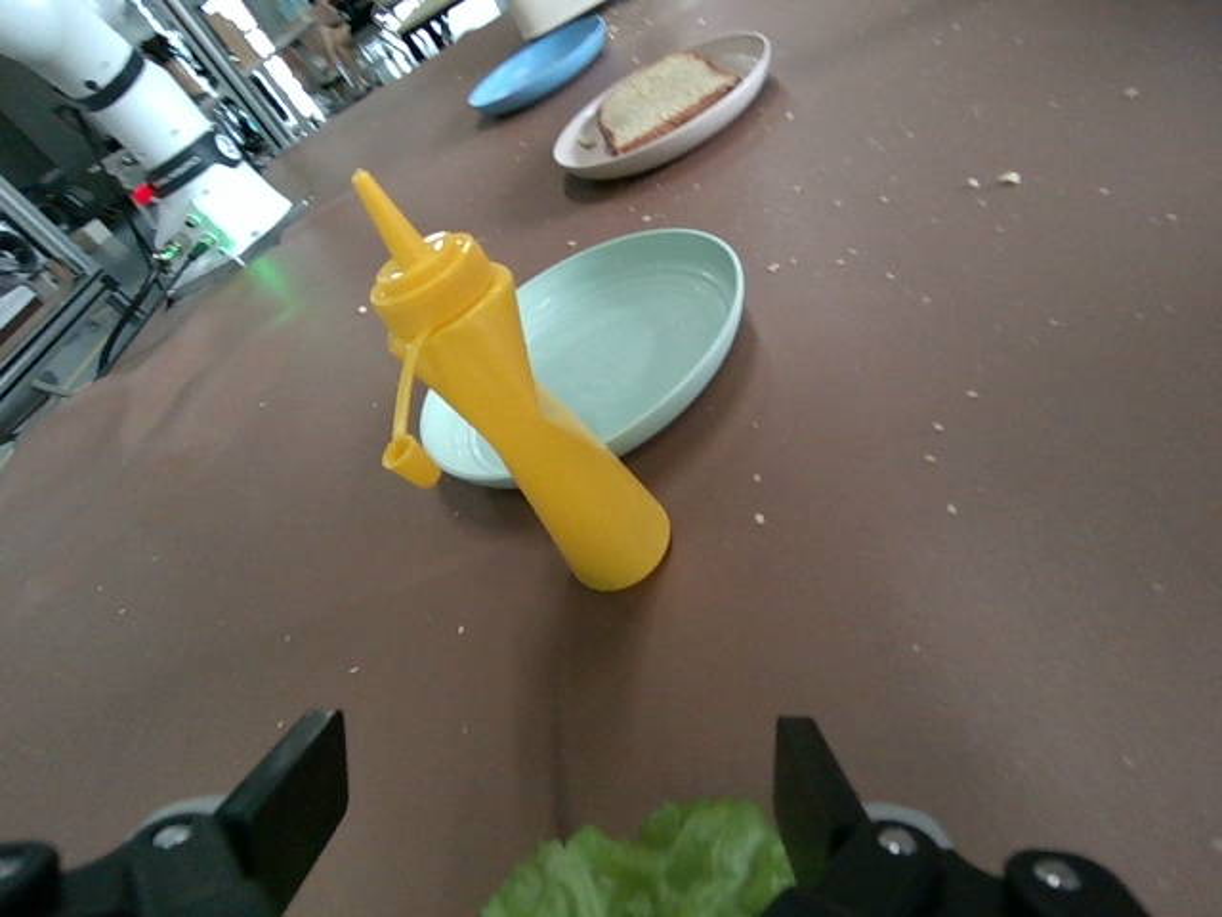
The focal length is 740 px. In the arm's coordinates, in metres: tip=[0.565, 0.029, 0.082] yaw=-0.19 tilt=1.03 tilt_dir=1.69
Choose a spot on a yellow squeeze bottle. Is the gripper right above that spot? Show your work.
Yellow squeeze bottle: at (447, 304)
Spot straight below the gripper: (701, 850)
Gap right in the picture ≈ -0.014 m
Gap up in the picture ≈ 0.112 m
Picture right, in the arm's axes = (cos(yaw), sin(yaw)) = (cos(-0.19), sin(-0.19)) = (0.982, -0.189)
Picture up, in the arm's axes = (-sin(yaw), cos(yaw)) = (0.189, 0.982)
Move = gap right × picture right + gap up × picture up = -0.014 × (0.982, -0.189) + 0.112 × (0.189, 0.982) = (0.007, 0.113) m
Goal = tip + move = (0.565, 0.029) + (0.007, 0.113) = (0.572, 0.142) m
Distance to move = √(0.007² + 0.113²) = 0.113 m
Lined up (within 0.02 m)? 0.113 ≥ 0.02, so no
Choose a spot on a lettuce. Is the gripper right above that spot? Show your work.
Lettuce: at (707, 858)
Spot straight below the gripper: (701, 850)
Gap right in the picture ≈ 0.002 m
Gap up in the picture ≈ -0.003 m
Picture right, in the arm's axes = (cos(yaw), sin(yaw)) = (cos(-0.19), sin(-0.19)) = (0.982, -0.189)
Picture up, in the arm's axes = (-sin(yaw), cos(yaw)) = (0.189, 0.982)
Move = gap right × picture right + gap up × picture up = 0.002 × (0.982, -0.189) + (-0.003) × (0.189, 0.982) = (0.001, -0.003) m
Goal = tip + move = (0.565, 0.029) + (0.001, -0.003) = (0.566, 0.026) m
Distance to move = √(0.001² + (-0.003)²) = 0.003 m
Lined up (within 0.02 m)? 0.003 < 0.02, so yes
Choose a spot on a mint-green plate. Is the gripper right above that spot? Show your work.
Mint-green plate: at (631, 325)
Spot straight below the gripper: (701, 850)
Gap right in the picture ≈ -0.013 m
Gap up in the picture ≈ 0.293 m
Picture right, in the arm's axes = (cos(yaw), sin(yaw)) = (cos(-0.19), sin(-0.19)) = (0.982, -0.189)
Picture up, in the arm's axes = (-sin(yaw), cos(yaw)) = (0.189, 0.982)
Move = gap right × picture right + gap up × picture up = -0.013 × (0.982, -0.189) + 0.293 × (0.189, 0.982) = (0.043, 0.290) m
Goal = tip + move = (0.565, 0.029) + (0.043, 0.290) = (0.608, 0.319) m
Distance to move = √(0.043² + 0.290²) = 0.293 m
Lined up (within 0.02 m)? 0.293 ≥ 0.02, so no
